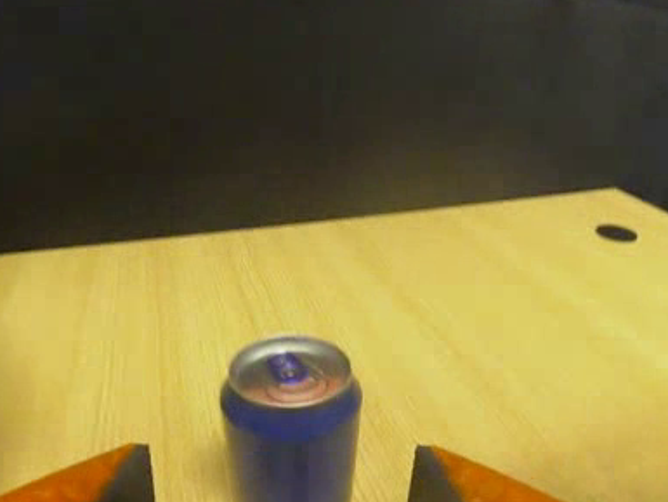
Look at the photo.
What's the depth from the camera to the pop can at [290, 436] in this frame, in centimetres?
About 20.7 centimetres from the camera.
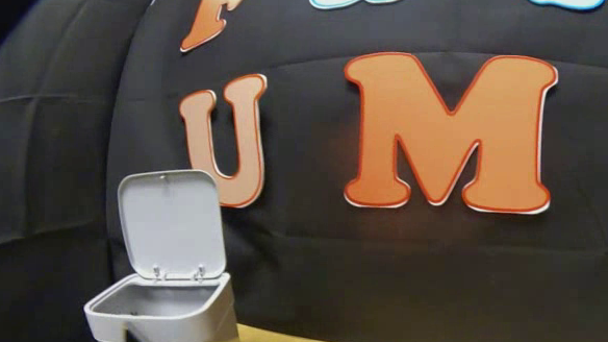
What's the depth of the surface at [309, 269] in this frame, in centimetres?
About 67.6 centimetres from the camera.
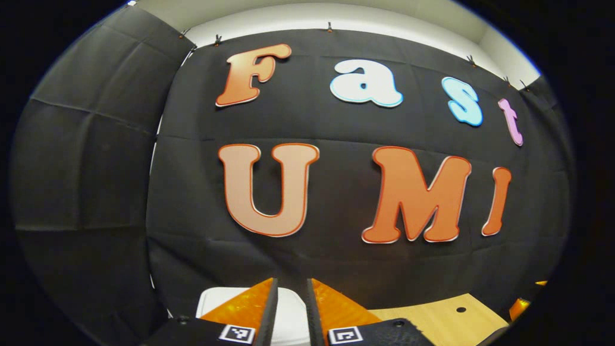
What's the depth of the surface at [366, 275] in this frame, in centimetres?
About 56.7 centimetres from the camera.
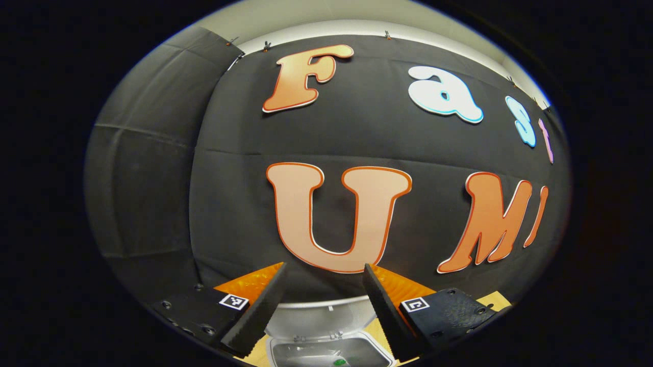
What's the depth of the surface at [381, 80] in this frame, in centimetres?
About 29.0 centimetres from the camera.
